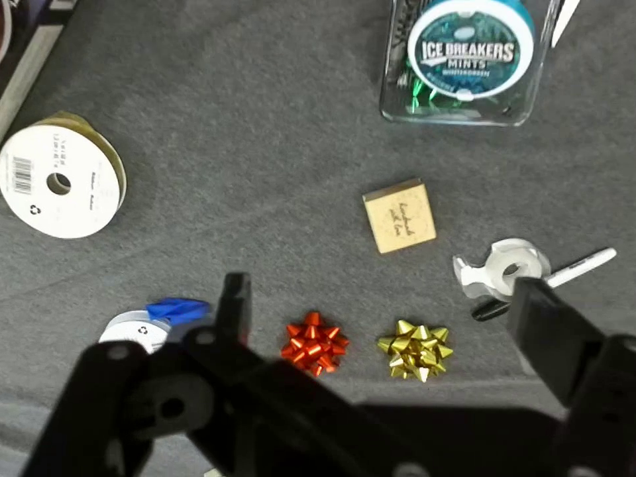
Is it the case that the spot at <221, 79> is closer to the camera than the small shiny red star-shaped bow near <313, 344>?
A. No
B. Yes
B.
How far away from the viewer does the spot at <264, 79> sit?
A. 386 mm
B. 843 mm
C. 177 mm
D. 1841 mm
A.
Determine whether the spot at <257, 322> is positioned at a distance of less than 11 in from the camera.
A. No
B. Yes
A.
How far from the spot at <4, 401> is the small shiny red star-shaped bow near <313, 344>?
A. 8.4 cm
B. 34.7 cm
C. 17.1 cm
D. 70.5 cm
B.
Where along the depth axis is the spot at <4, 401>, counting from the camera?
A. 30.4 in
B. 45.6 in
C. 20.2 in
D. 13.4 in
C.
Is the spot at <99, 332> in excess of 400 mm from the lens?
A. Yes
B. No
A.
